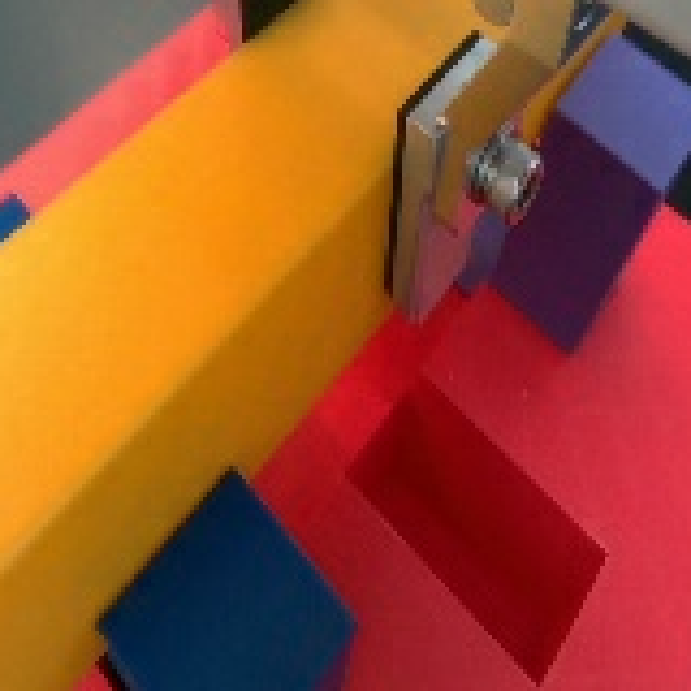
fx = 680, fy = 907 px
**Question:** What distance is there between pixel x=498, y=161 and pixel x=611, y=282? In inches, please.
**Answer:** roughly 3.2 in

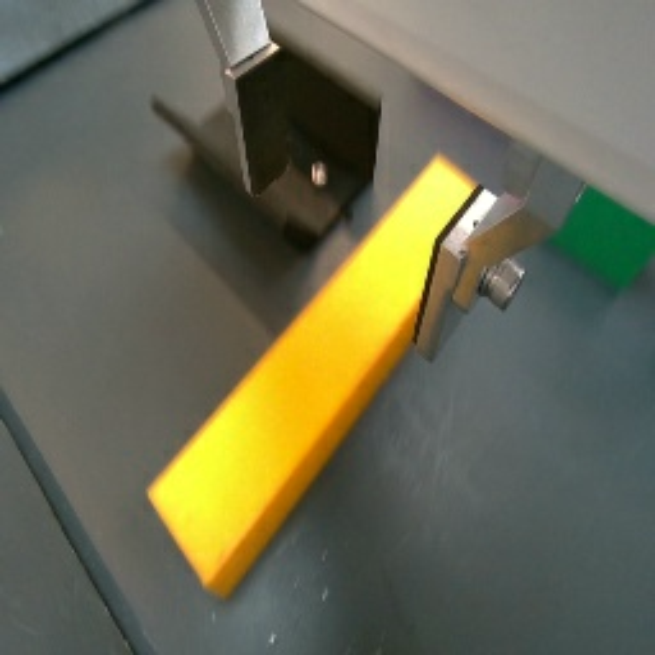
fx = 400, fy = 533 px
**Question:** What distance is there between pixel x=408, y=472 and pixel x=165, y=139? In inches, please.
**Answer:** roughly 9.6 in

